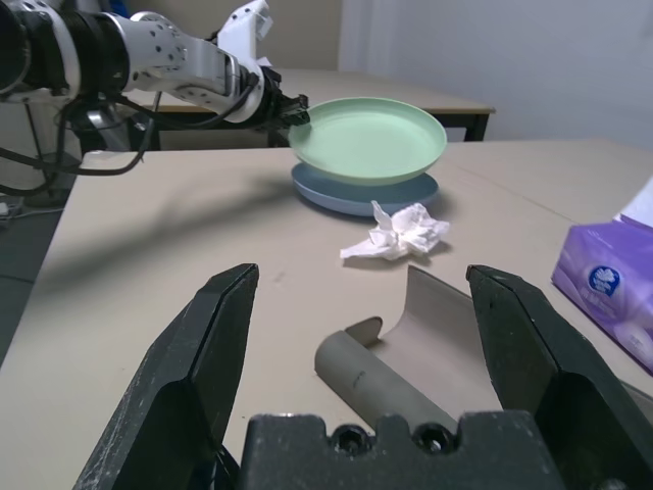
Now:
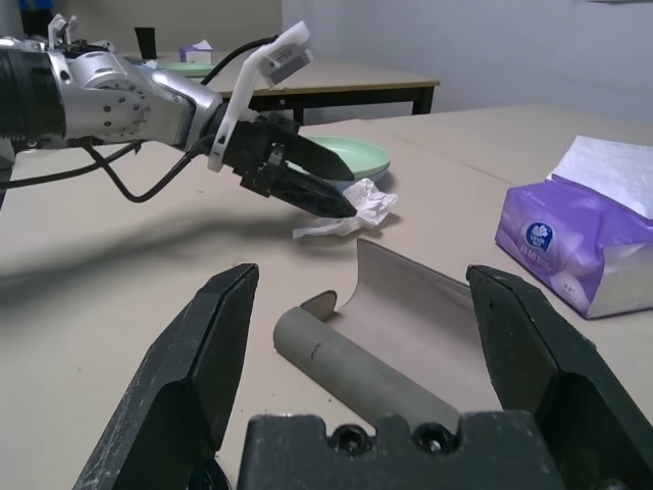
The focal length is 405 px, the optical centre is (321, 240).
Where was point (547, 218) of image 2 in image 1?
[614, 262]
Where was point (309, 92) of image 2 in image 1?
hidden
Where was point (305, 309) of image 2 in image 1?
[349, 334]
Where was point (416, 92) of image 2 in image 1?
[470, 119]
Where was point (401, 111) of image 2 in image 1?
[453, 137]
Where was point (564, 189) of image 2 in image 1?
[634, 232]
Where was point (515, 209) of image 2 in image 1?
[578, 249]
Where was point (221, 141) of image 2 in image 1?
moved
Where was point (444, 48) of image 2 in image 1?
[502, 76]
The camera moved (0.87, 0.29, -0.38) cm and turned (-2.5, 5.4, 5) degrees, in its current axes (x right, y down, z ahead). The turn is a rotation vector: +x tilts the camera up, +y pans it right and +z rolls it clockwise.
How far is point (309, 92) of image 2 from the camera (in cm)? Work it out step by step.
Same point in image 1: hidden, so can't triangulate
Estimated depth ≈ 123.7 cm
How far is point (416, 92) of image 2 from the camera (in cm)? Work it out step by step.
Same point in image 1: (470, 119)
Lens distortion: small
Corrected for the turn = (470, 119) rotated by (2.5, -5.4, -5) degrees = (418, 92)
Parallax in x = 418 − 416 = 2 px, too small to triangulate
Estimated depth ≈ 147.8 cm
